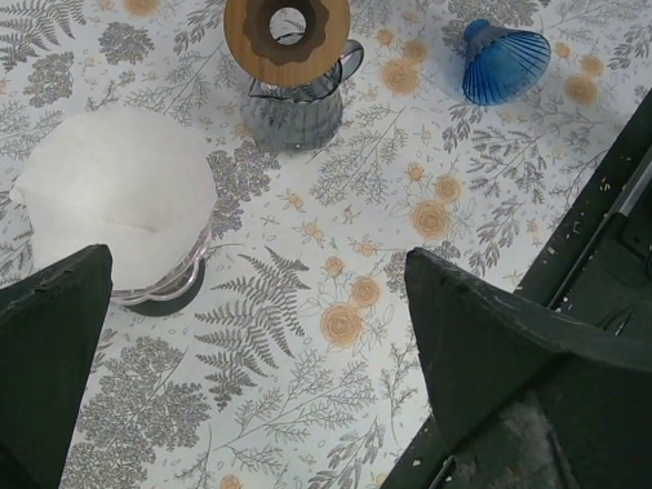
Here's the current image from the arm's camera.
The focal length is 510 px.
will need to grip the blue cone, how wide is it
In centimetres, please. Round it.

About 9 centimeters.

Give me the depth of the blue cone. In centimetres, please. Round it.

Around 52 centimeters.

